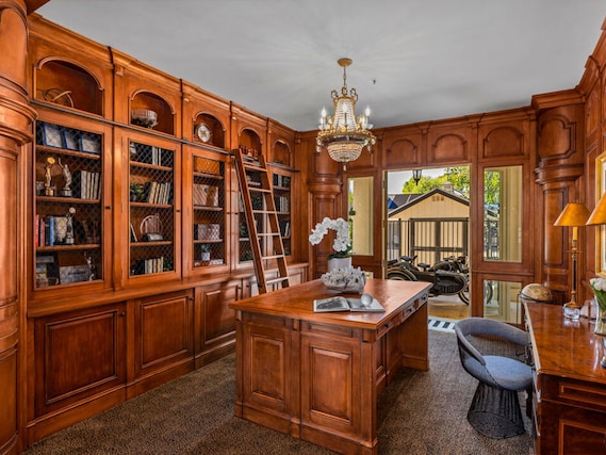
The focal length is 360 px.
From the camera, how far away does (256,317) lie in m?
2.58

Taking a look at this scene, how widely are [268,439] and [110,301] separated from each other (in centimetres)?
160

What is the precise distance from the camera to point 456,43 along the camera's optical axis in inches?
111

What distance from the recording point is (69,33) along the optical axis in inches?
111

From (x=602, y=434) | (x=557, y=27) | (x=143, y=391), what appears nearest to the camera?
(x=602, y=434)

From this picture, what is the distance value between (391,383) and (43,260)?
307 centimetres

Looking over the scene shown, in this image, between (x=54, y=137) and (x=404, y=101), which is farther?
(x=404, y=101)

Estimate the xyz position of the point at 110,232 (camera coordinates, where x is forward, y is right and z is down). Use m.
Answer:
(3.11, -1.64, 0.05)

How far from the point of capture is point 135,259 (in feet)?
11.5

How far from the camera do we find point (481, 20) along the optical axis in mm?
2508

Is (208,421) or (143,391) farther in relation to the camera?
(143,391)

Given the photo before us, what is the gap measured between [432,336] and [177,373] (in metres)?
3.12

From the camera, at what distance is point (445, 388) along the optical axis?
3.12 meters

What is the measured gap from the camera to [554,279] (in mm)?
4114

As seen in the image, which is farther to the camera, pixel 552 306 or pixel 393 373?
pixel 393 373

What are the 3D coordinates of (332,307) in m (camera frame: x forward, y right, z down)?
(2.40, 0.20, 0.54)

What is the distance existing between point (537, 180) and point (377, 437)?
11.9 feet

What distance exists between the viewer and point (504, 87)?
3.77 metres

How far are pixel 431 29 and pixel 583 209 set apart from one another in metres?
1.78

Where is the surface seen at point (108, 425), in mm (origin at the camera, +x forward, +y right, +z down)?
(2669, -1423, 1450)

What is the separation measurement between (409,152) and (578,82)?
6.92 feet

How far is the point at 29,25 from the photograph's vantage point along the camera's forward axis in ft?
8.69

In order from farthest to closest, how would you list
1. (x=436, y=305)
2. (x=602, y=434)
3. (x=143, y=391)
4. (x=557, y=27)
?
(x=436, y=305)
(x=143, y=391)
(x=557, y=27)
(x=602, y=434)
